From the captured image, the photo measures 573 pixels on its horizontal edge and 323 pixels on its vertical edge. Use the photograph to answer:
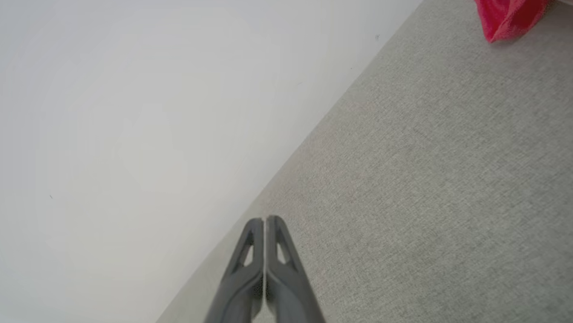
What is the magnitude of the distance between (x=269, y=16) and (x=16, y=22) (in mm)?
373

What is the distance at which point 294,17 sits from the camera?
18.93 inches

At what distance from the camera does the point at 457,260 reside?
0.17 meters

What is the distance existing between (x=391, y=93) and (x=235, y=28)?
278 mm

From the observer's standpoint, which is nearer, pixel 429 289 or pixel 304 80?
pixel 429 289

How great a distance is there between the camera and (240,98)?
508mm

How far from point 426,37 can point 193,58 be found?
324 millimetres

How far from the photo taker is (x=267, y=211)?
38.9 cm

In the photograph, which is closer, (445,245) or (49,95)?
(445,245)

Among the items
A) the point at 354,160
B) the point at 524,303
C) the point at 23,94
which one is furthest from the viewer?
the point at 23,94

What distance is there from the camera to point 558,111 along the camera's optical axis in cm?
17.1

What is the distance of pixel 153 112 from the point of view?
1.588 ft

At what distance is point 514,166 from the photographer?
0.571 ft

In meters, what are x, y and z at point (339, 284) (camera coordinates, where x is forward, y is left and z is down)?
(0.225, -0.040, 0.093)

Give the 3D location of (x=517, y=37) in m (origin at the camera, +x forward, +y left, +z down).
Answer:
(0.218, -0.158, -0.085)

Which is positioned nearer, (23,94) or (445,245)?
(445,245)

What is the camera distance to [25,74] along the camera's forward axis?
42.3 cm

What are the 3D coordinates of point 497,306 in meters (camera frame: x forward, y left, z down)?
(0.146, -0.101, 0.070)

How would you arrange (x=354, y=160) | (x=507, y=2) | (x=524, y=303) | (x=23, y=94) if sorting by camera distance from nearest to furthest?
(x=524, y=303), (x=507, y=2), (x=354, y=160), (x=23, y=94)

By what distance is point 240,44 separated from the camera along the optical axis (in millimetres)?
476

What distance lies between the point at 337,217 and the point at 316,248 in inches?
1.32

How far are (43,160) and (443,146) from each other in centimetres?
58.5

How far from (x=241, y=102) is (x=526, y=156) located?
16.11 inches
